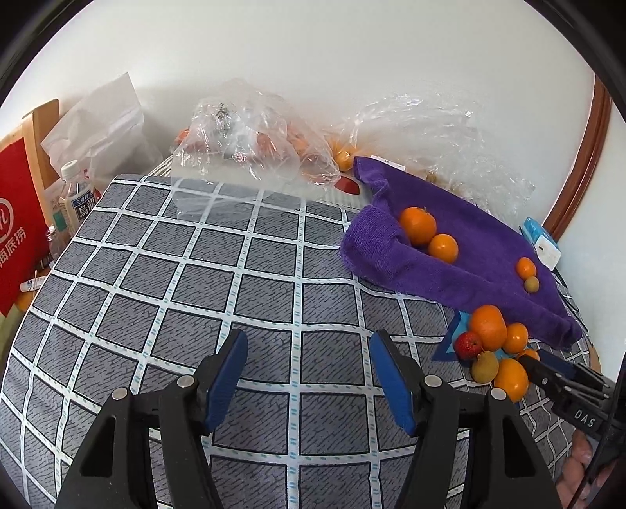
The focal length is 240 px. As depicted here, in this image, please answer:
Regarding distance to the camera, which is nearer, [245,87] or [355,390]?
[355,390]

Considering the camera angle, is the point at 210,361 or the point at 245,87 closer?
the point at 210,361

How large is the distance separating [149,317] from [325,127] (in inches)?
15.42

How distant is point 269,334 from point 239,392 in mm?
39

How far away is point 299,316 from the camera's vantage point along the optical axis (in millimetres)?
150

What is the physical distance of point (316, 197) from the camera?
0.248m

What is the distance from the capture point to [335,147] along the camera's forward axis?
0.340 m

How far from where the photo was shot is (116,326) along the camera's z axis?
0.356 ft

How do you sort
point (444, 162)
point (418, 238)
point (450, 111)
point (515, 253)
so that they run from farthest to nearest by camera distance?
point (444, 162) → point (515, 253) → point (450, 111) → point (418, 238)

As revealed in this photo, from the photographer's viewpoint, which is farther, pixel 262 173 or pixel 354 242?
pixel 262 173

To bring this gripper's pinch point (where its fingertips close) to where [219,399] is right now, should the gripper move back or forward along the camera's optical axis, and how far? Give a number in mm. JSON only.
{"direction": "back", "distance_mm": 60}

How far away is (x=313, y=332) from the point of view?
14.3cm

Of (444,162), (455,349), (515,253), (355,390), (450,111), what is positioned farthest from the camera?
(444,162)

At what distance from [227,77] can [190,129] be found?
0.218 metres

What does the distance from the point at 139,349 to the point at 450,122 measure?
0.494 meters

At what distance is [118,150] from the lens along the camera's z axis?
0.861 ft

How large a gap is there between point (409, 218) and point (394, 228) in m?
0.060

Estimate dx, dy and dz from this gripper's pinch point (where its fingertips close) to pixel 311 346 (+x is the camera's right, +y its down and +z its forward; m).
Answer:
(0.001, 0.009, 0.006)

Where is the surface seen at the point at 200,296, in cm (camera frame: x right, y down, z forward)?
(-6.9, 1.5, 14.2)

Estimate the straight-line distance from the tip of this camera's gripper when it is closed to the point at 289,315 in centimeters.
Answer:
2.3

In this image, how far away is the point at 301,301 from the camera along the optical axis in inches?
6.23

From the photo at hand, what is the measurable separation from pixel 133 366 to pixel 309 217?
18.5 centimetres

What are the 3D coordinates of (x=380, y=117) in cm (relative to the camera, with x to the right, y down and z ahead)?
(11.7, -25.6, 32.8)

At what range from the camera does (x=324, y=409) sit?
0.364 feet

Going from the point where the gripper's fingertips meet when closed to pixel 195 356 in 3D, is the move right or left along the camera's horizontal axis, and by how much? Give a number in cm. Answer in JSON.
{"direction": "left", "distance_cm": 6.2}

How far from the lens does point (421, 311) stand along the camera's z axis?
17.7 centimetres

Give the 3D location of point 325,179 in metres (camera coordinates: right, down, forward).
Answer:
(0.016, -0.090, 0.223)
